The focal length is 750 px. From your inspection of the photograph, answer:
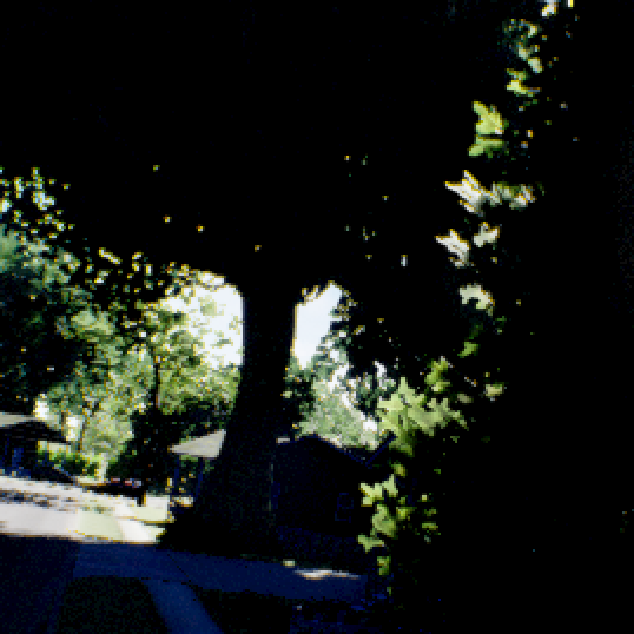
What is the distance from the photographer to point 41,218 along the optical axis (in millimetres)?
34572

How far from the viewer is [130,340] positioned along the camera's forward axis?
66.9 metres

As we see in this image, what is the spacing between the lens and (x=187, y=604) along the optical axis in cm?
1778

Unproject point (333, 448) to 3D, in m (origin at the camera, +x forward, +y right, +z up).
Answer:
(44.64, 1.18, -8.05)

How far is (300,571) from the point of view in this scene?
30.3m

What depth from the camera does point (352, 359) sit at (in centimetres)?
4384

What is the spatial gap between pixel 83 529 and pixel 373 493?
1043 inches

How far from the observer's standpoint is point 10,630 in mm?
13219

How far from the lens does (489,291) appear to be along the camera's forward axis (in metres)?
10.1

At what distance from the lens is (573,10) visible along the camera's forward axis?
10.8 m

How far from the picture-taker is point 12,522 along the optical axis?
1291 inches

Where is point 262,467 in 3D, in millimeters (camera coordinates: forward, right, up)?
(36248, -2433, -7401)

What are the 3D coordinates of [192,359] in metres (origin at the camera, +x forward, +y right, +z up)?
(61.10, -9.56, -3.66)
